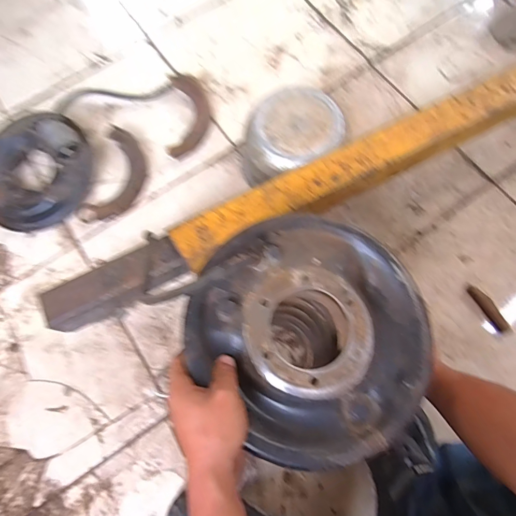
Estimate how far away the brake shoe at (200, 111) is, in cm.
85.9
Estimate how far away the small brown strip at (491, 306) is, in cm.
71.1
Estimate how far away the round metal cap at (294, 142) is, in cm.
77.0
